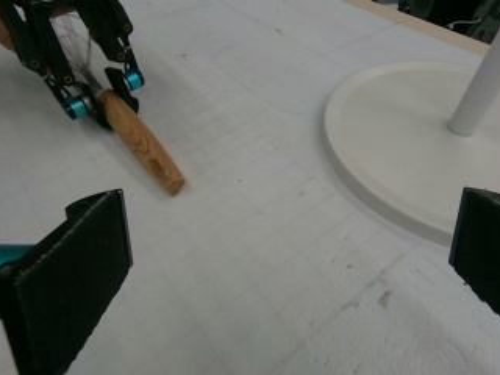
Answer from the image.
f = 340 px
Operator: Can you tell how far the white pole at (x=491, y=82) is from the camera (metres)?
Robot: 0.220 m.
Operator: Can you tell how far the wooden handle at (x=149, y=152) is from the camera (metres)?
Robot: 0.238 m.
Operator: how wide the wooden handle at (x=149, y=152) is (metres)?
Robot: 0.020 m.
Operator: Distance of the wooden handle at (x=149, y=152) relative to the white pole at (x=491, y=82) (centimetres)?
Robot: 23.3 cm.
